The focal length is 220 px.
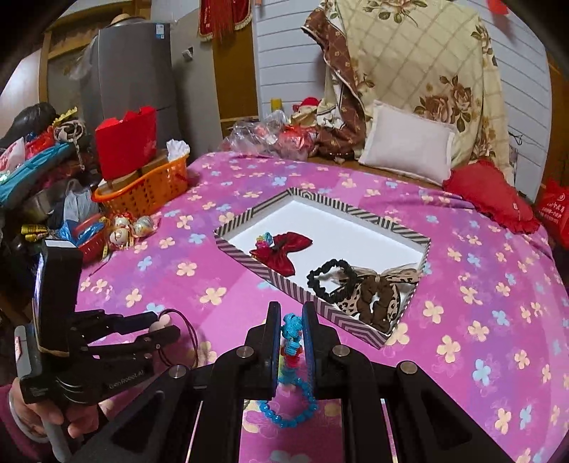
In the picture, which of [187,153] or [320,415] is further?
[187,153]

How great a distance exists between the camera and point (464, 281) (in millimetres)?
296

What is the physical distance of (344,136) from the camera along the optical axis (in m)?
0.824

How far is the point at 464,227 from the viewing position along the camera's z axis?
1.389ft

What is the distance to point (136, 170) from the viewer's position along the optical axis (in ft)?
1.547

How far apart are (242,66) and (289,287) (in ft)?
4.664

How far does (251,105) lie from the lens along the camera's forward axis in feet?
3.770

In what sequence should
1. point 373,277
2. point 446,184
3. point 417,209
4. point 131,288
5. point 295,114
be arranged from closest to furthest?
point 373,277 → point 131,288 → point 417,209 → point 446,184 → point 295,114

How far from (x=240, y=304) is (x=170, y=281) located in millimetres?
142

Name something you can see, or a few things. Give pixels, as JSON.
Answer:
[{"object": "multicoloured bead string", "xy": [292, 335]}]

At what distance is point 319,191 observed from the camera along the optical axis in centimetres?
57.0

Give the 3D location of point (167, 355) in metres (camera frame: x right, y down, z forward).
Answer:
(-0.157, 0.136, 0.237)

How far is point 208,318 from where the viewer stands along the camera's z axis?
284 millimetres

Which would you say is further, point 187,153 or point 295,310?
point 187,153

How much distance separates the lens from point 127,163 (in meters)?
0.437

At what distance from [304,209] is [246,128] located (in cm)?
67.6

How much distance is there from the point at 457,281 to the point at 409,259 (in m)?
0.103

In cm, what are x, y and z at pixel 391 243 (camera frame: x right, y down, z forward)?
(19.8, -1.7, 37.9)
